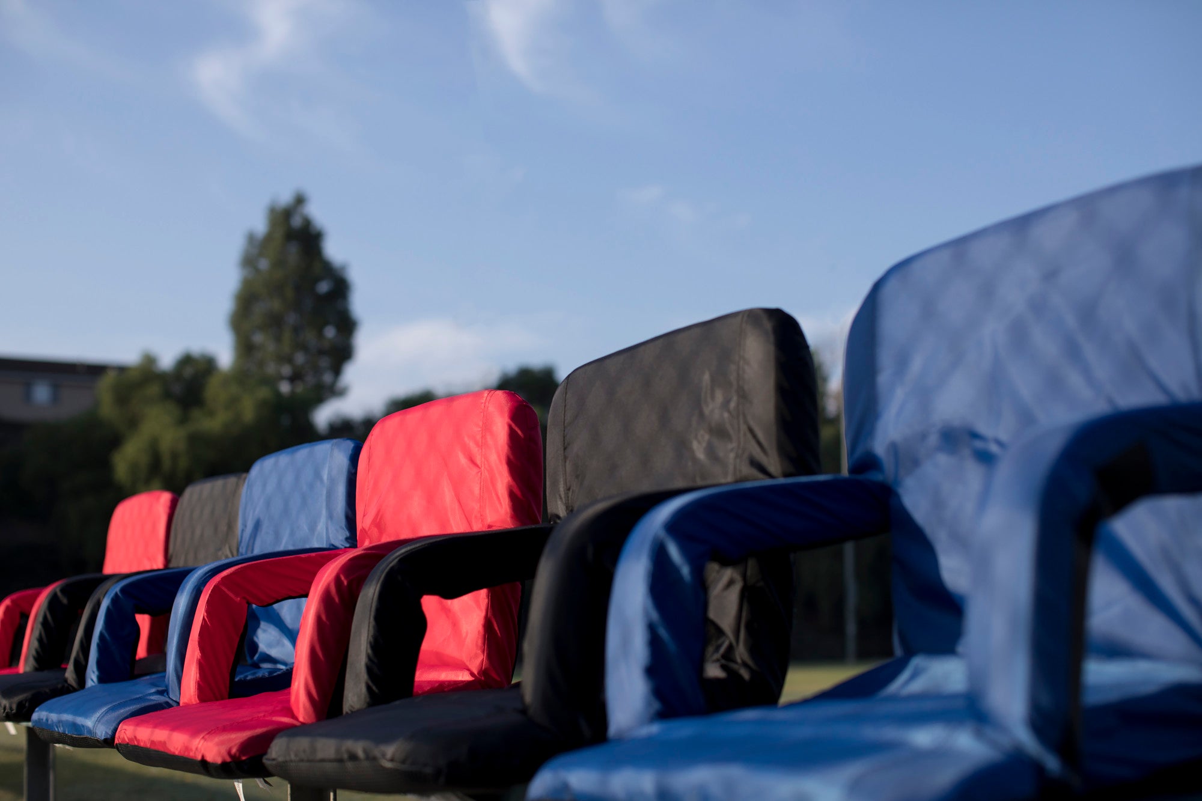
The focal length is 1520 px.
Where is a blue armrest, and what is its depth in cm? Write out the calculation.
Pixel: (680, 565)
Opposite edges: (606, 673), (848, 476)
Span in the image = √((848 - 606)² + (673 - 476)²) = 312 px
True span ≈ 28.5 cm
Depth = focal length · true span / span in the image = 1520 · 28.5 / 312 = 138.8 cm
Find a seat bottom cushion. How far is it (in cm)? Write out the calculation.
Pixel: (421, 746)
Opposite edges: (264, 760), (570, 743)
Span in the image = √((570 - 264)² + (760 - 743)²) = 306 px
True span ≈ 28.7 cm
Depth = focal length · true span / span in the image = 1520 · 28.7 / 306 = 142.6 cm
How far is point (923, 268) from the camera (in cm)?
165.2
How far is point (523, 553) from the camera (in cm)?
174.5
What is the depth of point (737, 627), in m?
1.64
